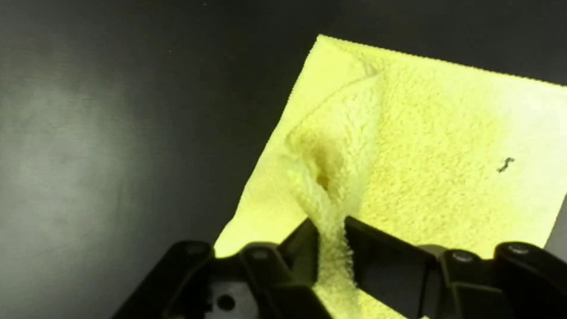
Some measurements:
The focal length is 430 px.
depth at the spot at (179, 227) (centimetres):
27
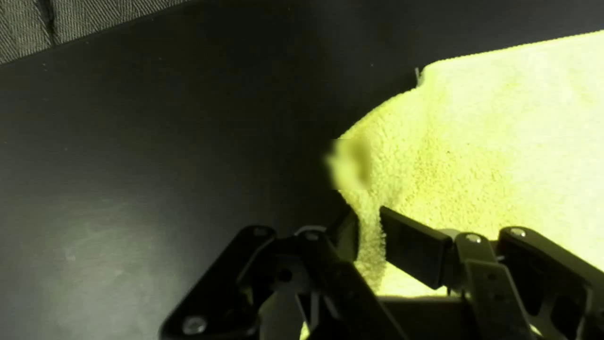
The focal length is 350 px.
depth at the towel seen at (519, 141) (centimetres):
19
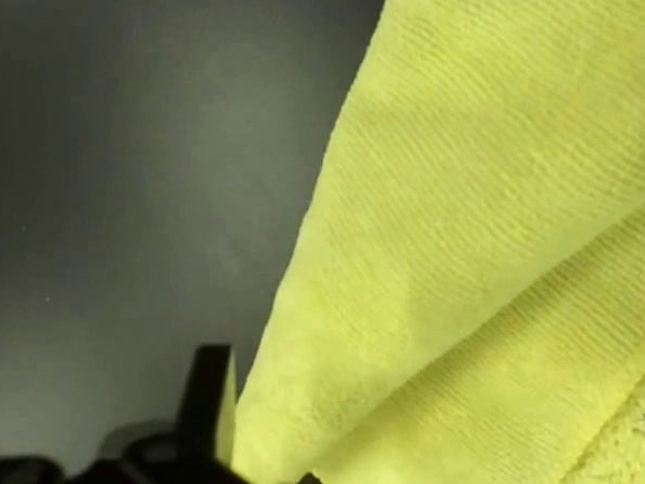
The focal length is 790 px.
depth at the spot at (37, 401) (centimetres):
31
